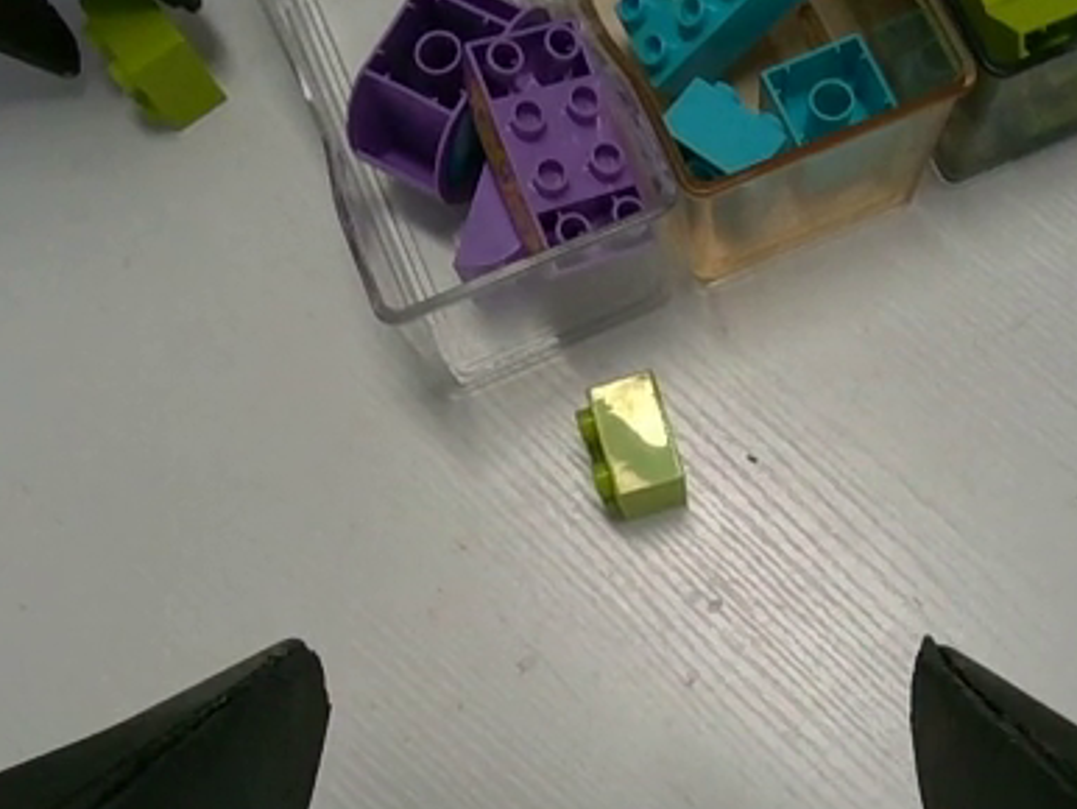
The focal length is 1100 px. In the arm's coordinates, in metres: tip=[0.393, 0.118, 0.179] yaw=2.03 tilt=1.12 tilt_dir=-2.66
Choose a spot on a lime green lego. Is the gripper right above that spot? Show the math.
Lime green lego: at (154, 65)
Going straight down, the gripper lands at: (654, 740)
Gap right in the picture ≈ -0.149 m
Gap up in the picture ≈ 0.194 m
Picture right, in the arm's axes = (cos(yaw), sin(yaw)) = (cos(2.03), sin(2.03)) = (-0.443, 0.896)
Picture up, in the arm's axes = (-sin(yaw), cos(yaw)) = (-0.896, -0.443)
Move = gap right × picture right + gap up × picture up = -0.149 × (-0.443, 0.896) + 0.194 × (-0.896, -0.443) = (-0.108, -0.219) m
New position = tip + move = (0.393, 0.118) + (-0.108, -0.219) = (0.285, -0.101) m
Length of the move = √((-0.108)² + (-0.219)²) = 0.244 m
Lined up (within 0.02 m)? 0.244 ≥ 0.02, so no
